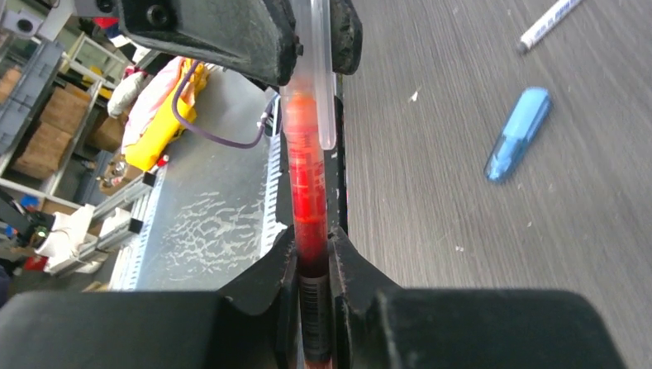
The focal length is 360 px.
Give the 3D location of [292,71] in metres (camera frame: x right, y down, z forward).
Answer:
(-0.008, -0.028, 0.089)

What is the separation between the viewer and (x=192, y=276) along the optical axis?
542 mm

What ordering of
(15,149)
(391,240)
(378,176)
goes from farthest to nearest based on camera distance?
(15,149) > (378,176) > (391,240)

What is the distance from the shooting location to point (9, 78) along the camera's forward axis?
306.5 centimetres

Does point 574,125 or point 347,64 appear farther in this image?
point 574,125

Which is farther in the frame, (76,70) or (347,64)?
(76,70)

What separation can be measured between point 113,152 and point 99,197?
1.976 ft

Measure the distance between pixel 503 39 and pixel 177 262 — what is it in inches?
21.99

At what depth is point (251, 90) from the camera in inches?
26.84

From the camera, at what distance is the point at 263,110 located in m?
0.62

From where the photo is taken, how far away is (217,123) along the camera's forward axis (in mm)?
720

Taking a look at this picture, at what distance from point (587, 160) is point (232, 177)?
47.4 cm

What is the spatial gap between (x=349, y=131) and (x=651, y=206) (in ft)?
0.99

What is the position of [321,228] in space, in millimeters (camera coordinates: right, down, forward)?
(-1, 13, 105)

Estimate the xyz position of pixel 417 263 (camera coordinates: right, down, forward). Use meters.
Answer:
(0.083, 0.072, 0.324)

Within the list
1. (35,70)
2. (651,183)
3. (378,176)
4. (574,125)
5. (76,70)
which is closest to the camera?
(651,183)

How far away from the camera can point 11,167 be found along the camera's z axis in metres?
3.07

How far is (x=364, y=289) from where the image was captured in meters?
0.08

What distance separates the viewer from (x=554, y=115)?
0.30m

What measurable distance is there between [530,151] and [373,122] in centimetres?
18.5

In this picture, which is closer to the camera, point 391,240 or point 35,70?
point 391,240

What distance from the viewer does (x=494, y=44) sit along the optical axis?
1.228 feet

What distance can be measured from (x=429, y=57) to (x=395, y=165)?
0.14 m
